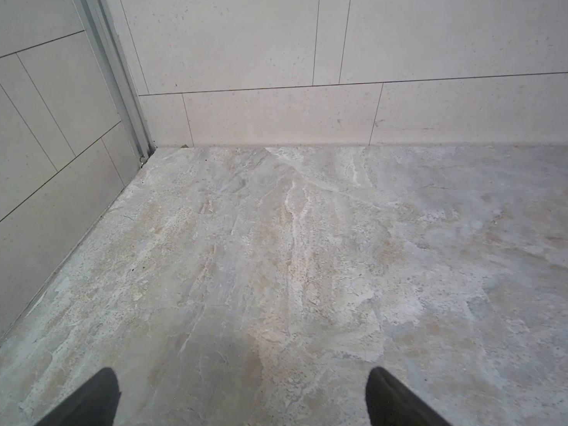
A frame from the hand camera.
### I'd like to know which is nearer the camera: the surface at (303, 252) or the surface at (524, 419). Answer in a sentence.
The surface at (524, 419) is in front.

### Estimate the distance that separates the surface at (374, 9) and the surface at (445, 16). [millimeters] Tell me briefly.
Around 83 millimetres.

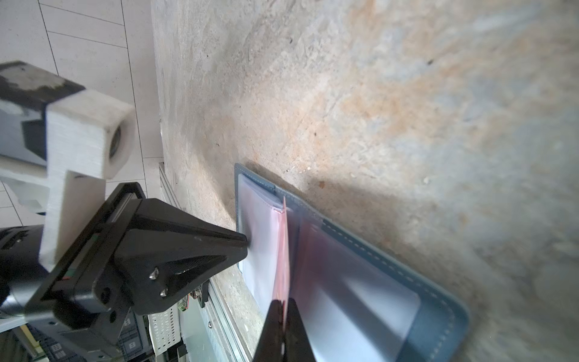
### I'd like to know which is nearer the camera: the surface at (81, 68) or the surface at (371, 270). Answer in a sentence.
The surface at (371, 270) is in front.

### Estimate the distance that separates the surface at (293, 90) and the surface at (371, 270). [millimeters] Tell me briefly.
Around 94 millimetres.

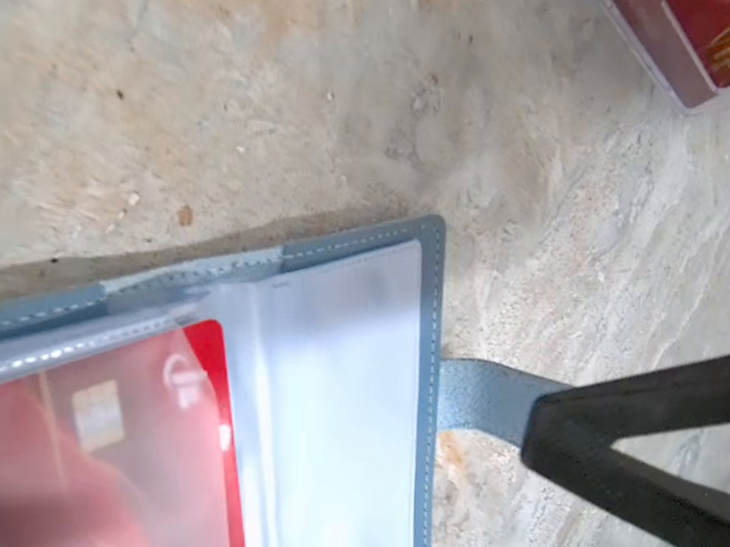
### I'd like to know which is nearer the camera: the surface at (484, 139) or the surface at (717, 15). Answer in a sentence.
The surface at (484, 139) is in front.

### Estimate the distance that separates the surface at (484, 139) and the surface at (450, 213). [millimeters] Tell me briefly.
Around 24 millimetres.

